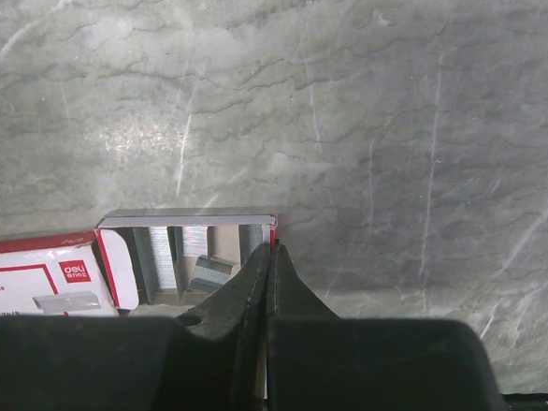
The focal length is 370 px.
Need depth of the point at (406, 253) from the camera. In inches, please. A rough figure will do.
I'd say 6in.

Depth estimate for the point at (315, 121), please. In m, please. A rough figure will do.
That's 0.13m.

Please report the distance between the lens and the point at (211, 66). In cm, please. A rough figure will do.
The point at (211, 66) sits about 12cm away.

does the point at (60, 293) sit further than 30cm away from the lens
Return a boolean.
False

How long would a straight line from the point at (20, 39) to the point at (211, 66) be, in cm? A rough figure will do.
That's roughly 6cm.

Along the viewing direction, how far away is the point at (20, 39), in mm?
The depth is 118mm.

